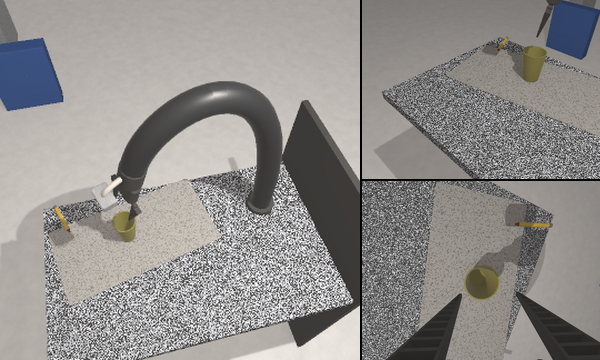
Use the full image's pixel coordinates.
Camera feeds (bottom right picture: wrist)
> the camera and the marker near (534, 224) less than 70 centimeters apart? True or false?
True
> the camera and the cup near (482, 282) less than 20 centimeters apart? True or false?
False
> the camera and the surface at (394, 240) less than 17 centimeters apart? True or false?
False
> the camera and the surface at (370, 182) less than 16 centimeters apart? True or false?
False
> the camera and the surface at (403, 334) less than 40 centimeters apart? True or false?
True
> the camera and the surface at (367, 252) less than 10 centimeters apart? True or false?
False
